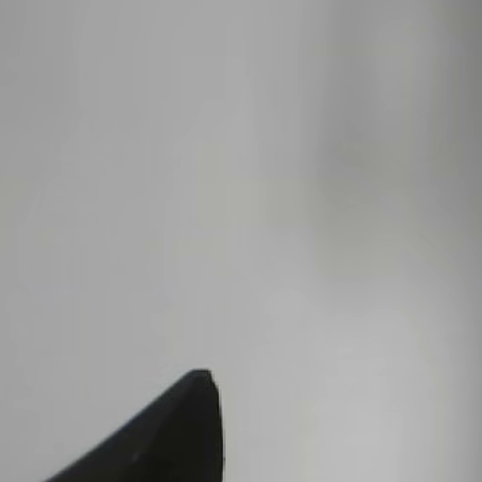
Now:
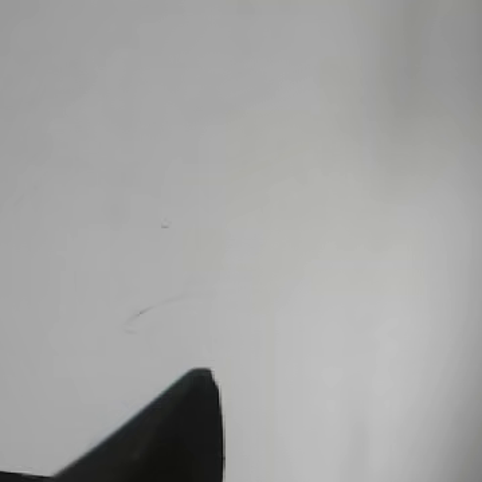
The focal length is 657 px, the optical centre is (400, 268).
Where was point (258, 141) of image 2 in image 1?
out of view
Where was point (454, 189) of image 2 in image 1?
out of view
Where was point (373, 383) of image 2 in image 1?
out of view
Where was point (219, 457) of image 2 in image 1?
on the gripper
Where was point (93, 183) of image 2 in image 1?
out of view
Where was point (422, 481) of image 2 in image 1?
out of view
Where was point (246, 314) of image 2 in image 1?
out of view
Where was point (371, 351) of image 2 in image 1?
out of view
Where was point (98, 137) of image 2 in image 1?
out of view
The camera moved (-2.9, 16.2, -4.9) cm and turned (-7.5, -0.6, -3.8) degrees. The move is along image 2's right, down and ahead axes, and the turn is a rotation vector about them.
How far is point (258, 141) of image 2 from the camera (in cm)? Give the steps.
Same point in image 1: out of view, so can't triangulate
Estimated depth ~ 30.7 cm
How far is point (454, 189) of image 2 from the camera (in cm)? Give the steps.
Same point in image 1: out of view, so can't triangulate
Estimated depth ~ 30.4 cm
